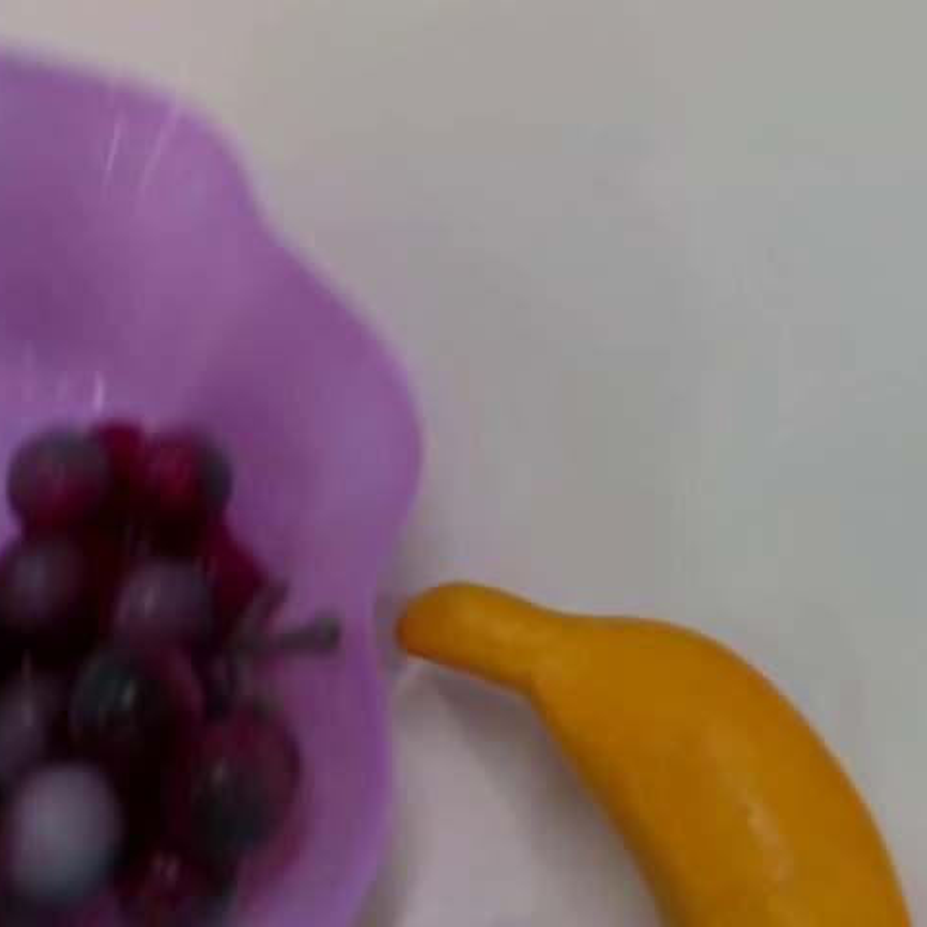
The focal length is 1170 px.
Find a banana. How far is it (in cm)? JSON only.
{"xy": [674, 786], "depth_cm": 17.8}
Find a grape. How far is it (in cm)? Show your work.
Pixel: (60, 825)
Opposite edges: (0, 823), (119, 847)
Size in pixels = sqrt((119 - 0)^2 + (847 - 823)^2) = 121 px
Real size ≈ 1.6 cm
Depth = focal length * real size / size in pixels = 1170 * 1.6 / 121 = 15.5 cm
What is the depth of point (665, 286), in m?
0.273
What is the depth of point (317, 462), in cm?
21.2
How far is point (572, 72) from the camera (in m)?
0.295
